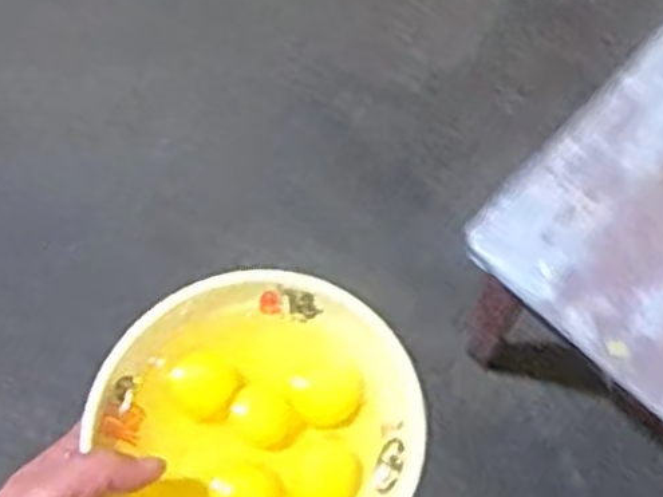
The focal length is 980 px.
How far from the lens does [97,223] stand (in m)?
1.648

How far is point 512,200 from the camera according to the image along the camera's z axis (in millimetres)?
1067

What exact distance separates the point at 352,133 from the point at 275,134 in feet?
0.432

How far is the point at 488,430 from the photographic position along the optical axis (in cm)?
144.4

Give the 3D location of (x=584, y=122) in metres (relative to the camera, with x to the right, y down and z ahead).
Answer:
(0.288, -0.143, 1.092)

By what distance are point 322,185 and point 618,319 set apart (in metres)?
0.692

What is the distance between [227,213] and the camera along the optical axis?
1625 millimetres

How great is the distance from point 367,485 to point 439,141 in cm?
114.8

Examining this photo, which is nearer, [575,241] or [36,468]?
[36,468]

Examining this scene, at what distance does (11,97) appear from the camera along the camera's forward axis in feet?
5.699

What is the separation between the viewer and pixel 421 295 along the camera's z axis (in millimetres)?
1470

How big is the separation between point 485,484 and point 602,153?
23.29 inches

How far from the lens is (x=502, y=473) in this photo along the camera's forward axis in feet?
4.741

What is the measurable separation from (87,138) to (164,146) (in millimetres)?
134

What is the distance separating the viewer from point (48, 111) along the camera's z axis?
5.663 ft

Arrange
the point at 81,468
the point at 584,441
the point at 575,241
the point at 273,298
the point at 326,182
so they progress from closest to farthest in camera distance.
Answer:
the point at 81,468 → the point at 273,298 → the point at 575,241 → the point at 584,441 → the point at 326,182

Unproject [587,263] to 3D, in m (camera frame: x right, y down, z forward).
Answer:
(0.276, 0.016, 1.037)

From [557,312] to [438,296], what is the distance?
1.465ft

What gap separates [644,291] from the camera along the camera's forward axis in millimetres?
1019

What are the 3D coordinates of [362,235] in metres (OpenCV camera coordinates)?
(0.049, -0.021, 1.550)

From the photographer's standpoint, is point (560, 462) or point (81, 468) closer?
point (81, 468)

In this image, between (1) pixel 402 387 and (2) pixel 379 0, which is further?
(2) pixel 379 0

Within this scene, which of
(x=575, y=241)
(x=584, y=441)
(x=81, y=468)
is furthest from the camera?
(x=584, y=441)
